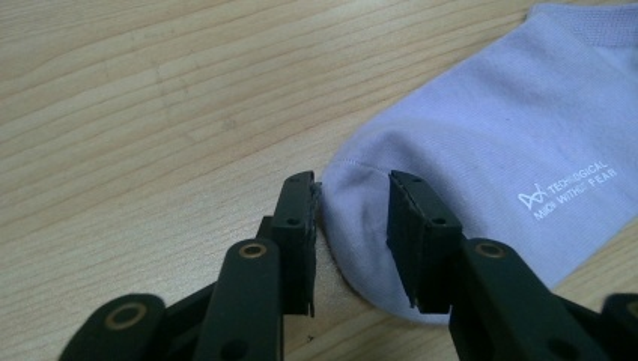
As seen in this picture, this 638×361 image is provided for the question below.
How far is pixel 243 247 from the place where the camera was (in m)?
0.069

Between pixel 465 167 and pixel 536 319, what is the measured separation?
6.0cm

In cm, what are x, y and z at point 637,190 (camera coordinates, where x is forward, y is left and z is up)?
(11.7, -11.4, -0.3)

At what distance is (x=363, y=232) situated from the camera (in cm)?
9.1

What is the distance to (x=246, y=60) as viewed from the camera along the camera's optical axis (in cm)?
13.6

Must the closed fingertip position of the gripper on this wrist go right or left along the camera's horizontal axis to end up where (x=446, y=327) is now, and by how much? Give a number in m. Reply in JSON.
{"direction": "right", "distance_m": 0.030}

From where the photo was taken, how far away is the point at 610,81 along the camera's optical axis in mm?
127

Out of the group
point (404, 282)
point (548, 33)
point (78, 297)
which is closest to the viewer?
point (404, 282)

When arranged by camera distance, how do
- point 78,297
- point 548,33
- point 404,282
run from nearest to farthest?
1. point 404,282
2. point 78,297
3. point 548,33

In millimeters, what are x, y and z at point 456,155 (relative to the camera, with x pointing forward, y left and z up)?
(100, -42, 8)

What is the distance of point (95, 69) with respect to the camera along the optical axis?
132 millimetres

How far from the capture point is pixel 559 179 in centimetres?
11.6

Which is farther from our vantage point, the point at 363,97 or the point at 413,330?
the point at 363,97

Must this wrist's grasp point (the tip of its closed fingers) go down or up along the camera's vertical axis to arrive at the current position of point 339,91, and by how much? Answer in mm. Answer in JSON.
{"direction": "up", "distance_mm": 44}

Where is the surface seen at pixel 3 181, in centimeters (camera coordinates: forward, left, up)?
(11.5, 11.2, 0.0)

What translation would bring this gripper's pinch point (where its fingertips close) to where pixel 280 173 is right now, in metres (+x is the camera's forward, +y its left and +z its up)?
(0.006, 0.024, 0.010)

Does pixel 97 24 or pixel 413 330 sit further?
pixel 97 24

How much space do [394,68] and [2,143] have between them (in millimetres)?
154

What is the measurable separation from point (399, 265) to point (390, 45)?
0.100 m

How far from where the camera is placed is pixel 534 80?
0.409 ft

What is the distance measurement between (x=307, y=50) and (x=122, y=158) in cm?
8.5

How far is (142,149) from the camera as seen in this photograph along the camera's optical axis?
0.396 feet

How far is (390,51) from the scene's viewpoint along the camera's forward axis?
0.141 meters

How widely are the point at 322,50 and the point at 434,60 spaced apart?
48 millimetres

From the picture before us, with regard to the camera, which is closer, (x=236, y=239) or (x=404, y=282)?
(x=404, y=282)

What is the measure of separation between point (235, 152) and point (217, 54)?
0.047 m

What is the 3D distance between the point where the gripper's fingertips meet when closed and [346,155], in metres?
0.023
